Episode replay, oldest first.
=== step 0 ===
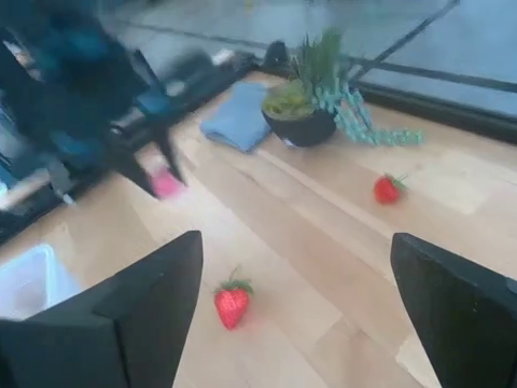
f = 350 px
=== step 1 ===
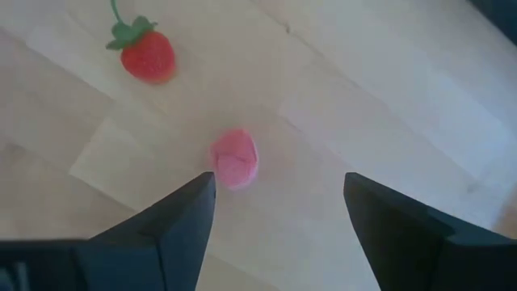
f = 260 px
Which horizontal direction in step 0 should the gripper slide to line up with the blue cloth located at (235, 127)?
Left.

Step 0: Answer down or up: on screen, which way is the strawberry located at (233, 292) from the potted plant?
Down.

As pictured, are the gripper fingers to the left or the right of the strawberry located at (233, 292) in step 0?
Right.

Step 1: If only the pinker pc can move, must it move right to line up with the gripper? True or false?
True.

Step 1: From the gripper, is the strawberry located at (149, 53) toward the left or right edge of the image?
Left.

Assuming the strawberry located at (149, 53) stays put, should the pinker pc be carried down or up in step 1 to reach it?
Up.

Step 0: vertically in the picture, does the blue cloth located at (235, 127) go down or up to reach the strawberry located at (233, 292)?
Down.

